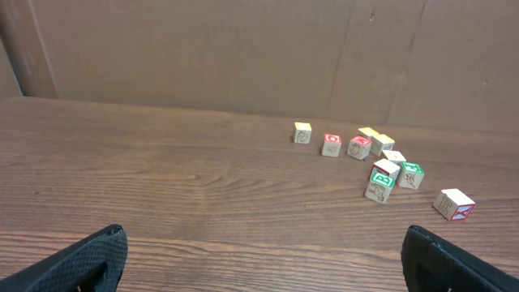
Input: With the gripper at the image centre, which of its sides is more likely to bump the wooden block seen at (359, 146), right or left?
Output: right
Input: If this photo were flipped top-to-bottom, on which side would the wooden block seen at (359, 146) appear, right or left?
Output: right
